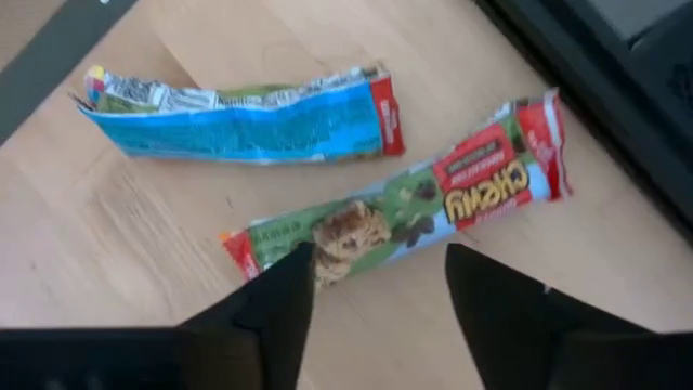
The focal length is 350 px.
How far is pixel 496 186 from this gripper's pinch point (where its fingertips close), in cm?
5.3

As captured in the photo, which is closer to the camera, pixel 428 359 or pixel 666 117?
pixel 666 117

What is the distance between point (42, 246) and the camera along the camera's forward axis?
6.82 inches

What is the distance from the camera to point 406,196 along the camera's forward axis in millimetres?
131

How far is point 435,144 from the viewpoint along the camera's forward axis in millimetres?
149

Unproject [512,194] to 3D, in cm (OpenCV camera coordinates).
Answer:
(6.1, -0.1, 12.9)

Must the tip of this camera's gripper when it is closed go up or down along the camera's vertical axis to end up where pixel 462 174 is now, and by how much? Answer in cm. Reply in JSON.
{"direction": "up", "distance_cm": 2.6}

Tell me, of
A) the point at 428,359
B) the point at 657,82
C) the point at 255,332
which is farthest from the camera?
the point at 428,359

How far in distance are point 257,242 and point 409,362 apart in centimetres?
8.5

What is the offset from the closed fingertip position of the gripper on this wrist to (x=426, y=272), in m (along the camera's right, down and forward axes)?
(0.023, 0.014, 0.043)

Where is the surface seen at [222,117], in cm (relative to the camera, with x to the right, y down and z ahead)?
(-4.9, -3.1, 13.7)

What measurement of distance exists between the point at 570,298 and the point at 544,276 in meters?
0.086

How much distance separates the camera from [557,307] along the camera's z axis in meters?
0.066

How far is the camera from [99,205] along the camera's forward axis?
0.169 meters

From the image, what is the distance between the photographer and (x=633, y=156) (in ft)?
0.444

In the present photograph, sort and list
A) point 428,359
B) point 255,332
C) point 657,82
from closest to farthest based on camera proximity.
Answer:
1. point 255,332
2. point 657,82
3. point 428,359

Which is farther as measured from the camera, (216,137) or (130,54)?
(130,54)

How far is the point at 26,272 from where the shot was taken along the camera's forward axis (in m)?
0.175

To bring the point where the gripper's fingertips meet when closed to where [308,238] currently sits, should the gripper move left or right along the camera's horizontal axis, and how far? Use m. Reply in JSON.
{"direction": "left", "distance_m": 0.026}

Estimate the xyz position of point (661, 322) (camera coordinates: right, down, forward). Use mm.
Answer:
(127, 51, 141)

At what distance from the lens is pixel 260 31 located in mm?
157

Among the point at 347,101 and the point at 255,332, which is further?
the point at 347,101

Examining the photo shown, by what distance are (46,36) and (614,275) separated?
0.920ft

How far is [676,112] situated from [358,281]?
13.5cm

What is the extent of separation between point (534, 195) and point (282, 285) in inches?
3.99

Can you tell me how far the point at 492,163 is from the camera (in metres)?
0.127

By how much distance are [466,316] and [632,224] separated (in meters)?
0.100
